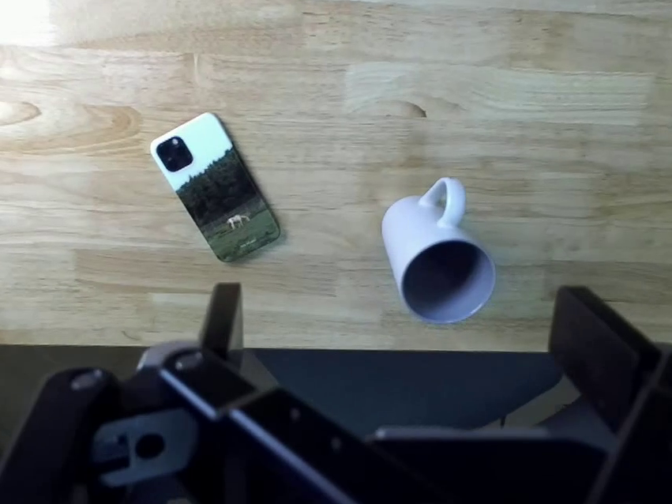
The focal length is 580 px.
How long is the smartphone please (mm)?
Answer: 148mm end to end.
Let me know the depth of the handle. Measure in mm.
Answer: Roughly 499mm.
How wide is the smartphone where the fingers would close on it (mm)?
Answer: Roughly 73mm.
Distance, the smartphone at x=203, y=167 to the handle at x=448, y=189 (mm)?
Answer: That's roughly 236mm.
